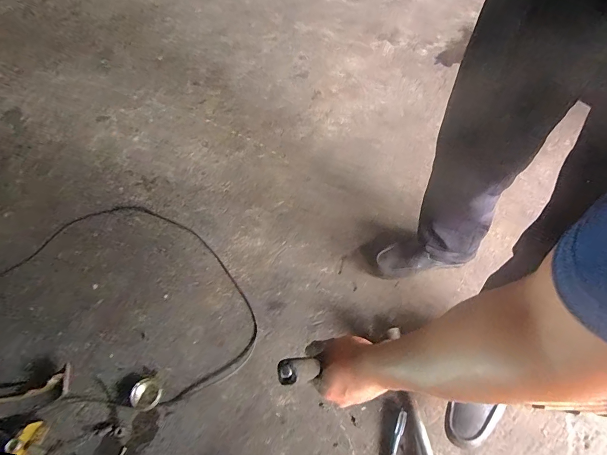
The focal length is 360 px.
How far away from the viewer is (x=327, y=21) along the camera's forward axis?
5.827ft

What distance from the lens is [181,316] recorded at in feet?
3.611

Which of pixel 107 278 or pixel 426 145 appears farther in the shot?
pixel 426 145

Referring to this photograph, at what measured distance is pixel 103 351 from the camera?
1068mm

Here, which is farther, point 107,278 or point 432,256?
point 107,278

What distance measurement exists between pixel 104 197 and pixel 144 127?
0.404 m

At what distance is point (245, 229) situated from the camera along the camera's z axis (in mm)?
1256

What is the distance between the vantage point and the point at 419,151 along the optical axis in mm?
1344

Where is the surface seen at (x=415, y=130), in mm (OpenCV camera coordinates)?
(459, -397, 1418)

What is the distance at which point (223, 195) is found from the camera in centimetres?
135.9

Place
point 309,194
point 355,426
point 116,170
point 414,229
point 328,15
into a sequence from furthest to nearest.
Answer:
point 328,15
point 116,170
point 309,194
point 414,229
point 355,426

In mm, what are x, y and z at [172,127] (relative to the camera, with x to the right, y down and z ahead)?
(-568, -438, 1601)

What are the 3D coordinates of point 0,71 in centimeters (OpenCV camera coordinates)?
(-143.0, -74.2, 179.0)

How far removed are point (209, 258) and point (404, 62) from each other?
1.274m

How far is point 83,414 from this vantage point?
98.1 cm

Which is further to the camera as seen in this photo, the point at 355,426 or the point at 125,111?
the point at 125,111

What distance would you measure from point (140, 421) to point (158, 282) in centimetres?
39.7

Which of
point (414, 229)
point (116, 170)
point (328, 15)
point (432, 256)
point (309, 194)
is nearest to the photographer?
point (432, 256)

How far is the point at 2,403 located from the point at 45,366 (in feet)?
0.369

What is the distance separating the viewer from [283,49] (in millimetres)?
1835

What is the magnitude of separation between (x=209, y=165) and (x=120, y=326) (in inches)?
26.06

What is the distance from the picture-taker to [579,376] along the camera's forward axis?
20.9cm

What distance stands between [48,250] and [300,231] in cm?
89.7
